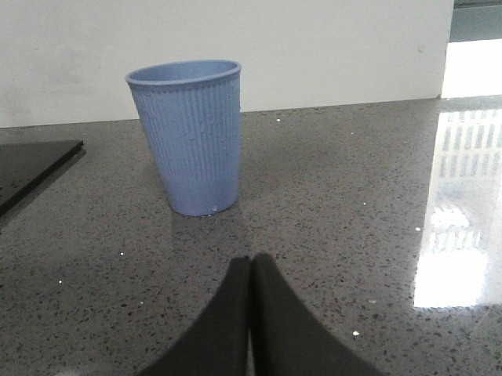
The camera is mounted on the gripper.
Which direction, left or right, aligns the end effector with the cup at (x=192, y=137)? Left
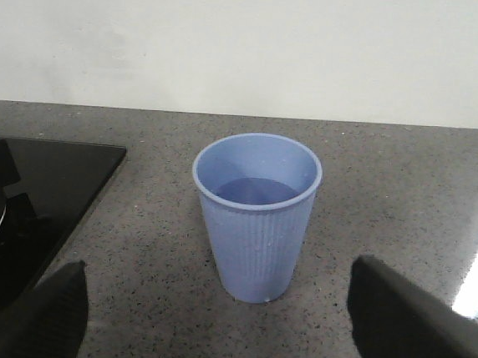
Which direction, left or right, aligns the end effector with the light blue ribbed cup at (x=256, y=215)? Right
